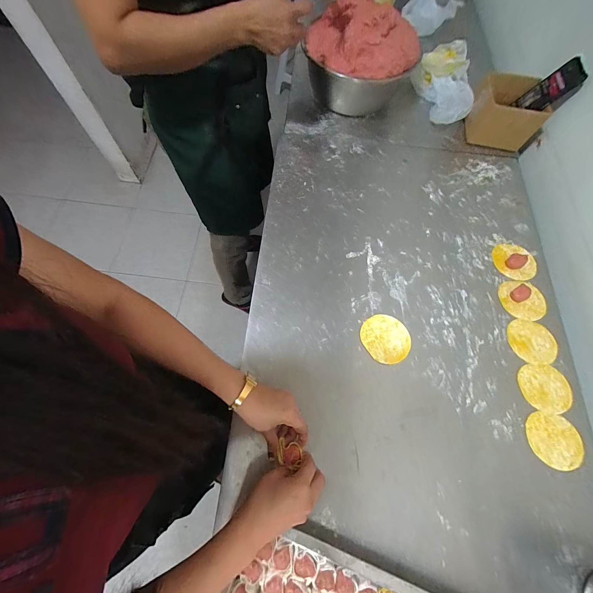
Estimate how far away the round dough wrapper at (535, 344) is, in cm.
52.9
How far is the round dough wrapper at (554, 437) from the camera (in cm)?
46.6
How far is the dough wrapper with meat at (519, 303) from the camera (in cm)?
55.5
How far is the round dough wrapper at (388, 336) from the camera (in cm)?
52.1
